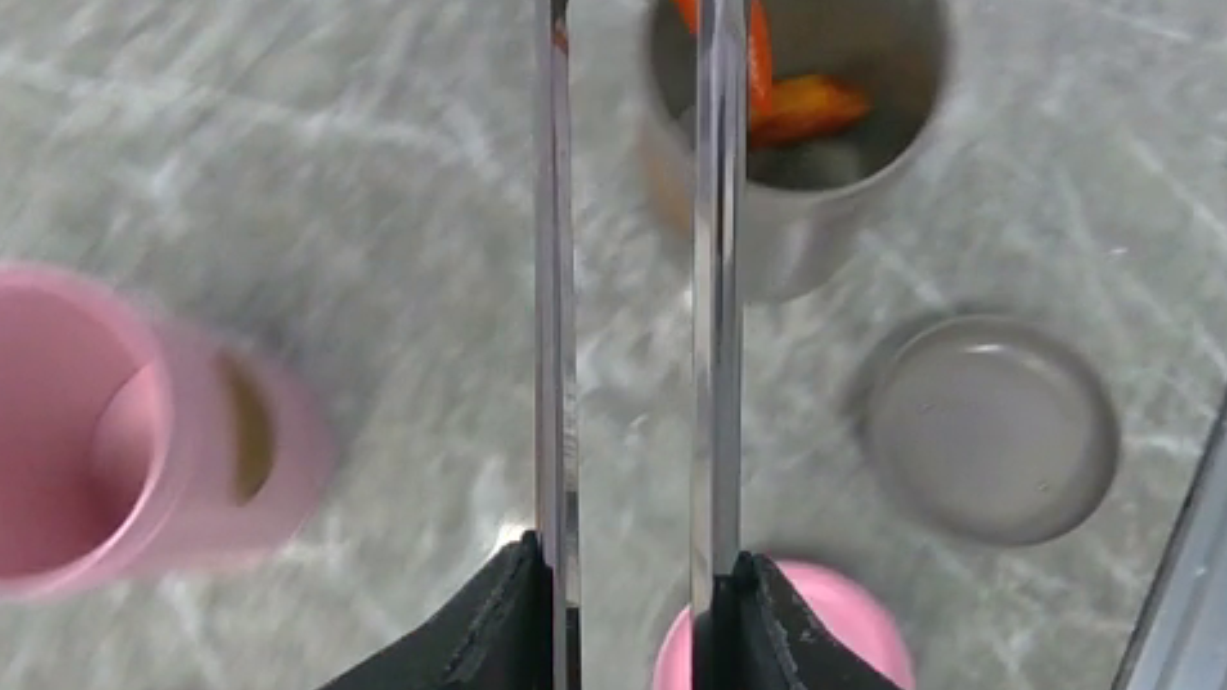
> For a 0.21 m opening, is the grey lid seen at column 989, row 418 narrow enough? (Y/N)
Y
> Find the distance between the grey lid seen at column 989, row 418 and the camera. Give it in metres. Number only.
0.477
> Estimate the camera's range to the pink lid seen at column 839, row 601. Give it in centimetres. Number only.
44.9
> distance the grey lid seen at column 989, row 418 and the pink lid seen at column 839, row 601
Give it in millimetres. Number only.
115
